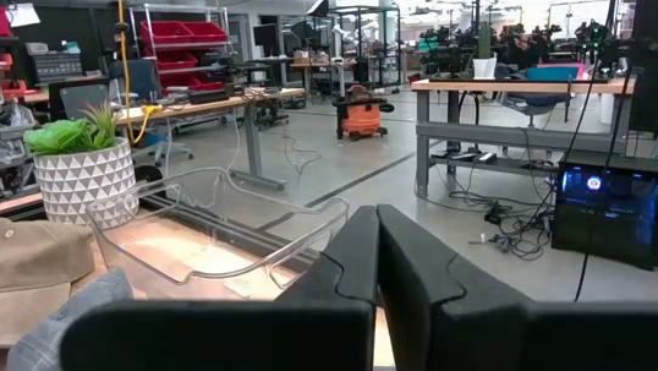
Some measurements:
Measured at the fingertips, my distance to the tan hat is 444 mm.
